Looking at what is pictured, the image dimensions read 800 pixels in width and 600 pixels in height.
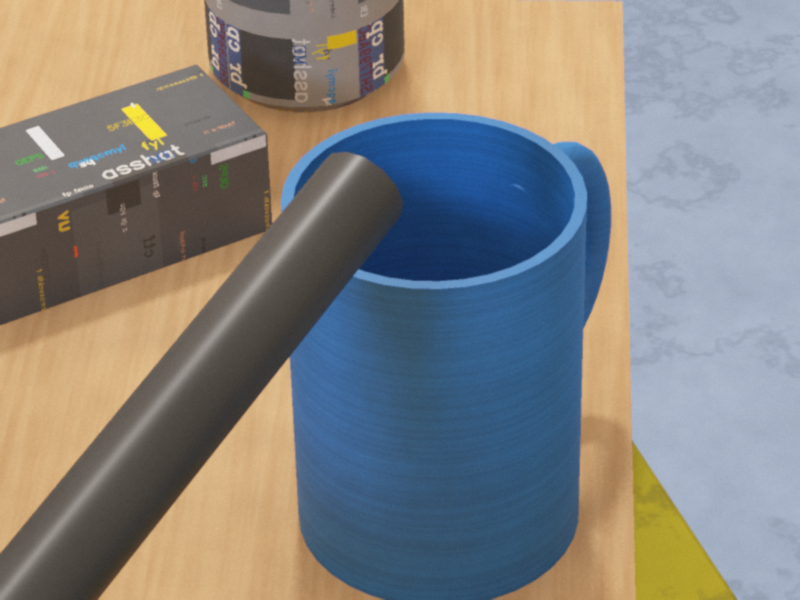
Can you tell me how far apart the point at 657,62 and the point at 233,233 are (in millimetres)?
1508

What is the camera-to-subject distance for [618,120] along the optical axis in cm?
90.8

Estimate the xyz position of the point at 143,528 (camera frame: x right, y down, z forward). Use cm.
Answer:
(-5.4, 4.8, 58.3)

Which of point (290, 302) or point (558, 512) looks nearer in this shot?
point (290, 302)

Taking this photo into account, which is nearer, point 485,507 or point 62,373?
point 485,507

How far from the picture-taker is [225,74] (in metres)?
0.92

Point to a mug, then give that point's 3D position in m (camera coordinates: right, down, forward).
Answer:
(452, 366), at (0.013, 0.016, 0.680)

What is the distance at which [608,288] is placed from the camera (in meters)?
0.84

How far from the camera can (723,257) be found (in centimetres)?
211.1

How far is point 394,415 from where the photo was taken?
0.69 meters

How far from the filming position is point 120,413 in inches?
23.40

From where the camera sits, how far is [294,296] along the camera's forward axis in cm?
61.5

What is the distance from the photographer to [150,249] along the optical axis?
2.761ft

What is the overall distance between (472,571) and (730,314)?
4.436 ft

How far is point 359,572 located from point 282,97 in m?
0.23

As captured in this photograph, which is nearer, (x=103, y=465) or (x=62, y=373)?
(x=103, y=465)

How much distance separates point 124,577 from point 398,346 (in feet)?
0.37

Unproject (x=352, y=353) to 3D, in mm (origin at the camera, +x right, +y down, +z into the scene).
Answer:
(-12, 13, 685)
